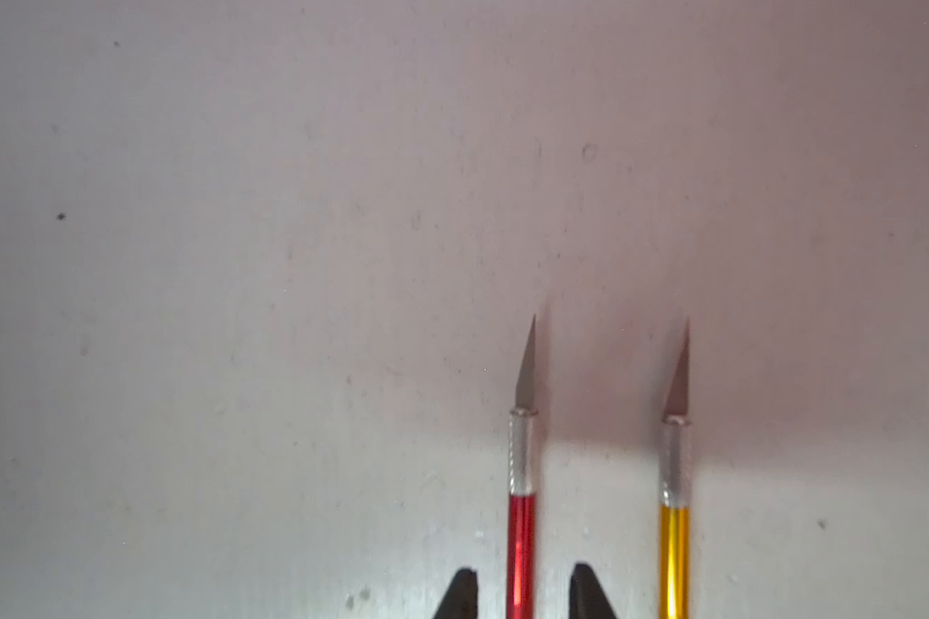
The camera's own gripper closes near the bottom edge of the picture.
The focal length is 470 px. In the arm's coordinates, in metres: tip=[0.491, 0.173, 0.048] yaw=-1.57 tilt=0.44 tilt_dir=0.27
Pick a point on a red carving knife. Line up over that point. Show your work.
Red carving knife: pixel (520, 561)
Spot straight below the gripper: (545, 518)
Offset right in the image ≈ -0.007 m
Offset up in the image ≈ -0.012 m
Image right, in the arm's axes = (cos(yaw), sin(yaw)) = (cos(-1.57), sin(-1.57)) = (0.001, -1.000)
Image up, in the arm's axes = (-sin(yaw), cos(yaw)) = (1.000, 0.001)
Move = offset right * image right + offset up * image up = -0.007 * (0.001, -1.000) + (-0.012) * (1.000, 0.001) = (-0.012, 0.007) m
Target = tip + move = (0.491, 0.173) + (-0.012, 0.007) = (0.479, 0.180) m
Distance to move = sqrt((-0.012)^2 + 0.007^2) = 0.014 m
Lined up to begin with (within 0.02 m)? 0.014 < 0.02, so yes
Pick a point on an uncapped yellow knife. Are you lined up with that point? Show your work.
Uncapped yellow knife: pixel (676, 582)
Spot straight below the gripper: (545, 518)
Offset right in the image ≈ 0.035 m
Offset up in the image ≈ -0.014 m
Image right, in the arm's axes = (cos(yaw), sin(yaw)) = (cos(-1.57), sin(-1.57)) = (0.001, -1.000)
Image up, in the arm's axes = (-sin(yaw), cos(yaw)) = (1.000, 0.001)
Move = offset right * image right + offset up * image up = 0.035 * (0.001, -1.000) + (-0.014) * (1.000, 0.001) = (-0.014, -0.035) m
Target = tip + move = (0.491, 0.173) + (-0.014, -0.035) = (0.477, 0.138) m
Distance to move = sqrt((-0.014)^2 + (-0.035)^2) = 0.038 m
Lined up (within 0.02 m)? 0.038 >= 0.02, so no
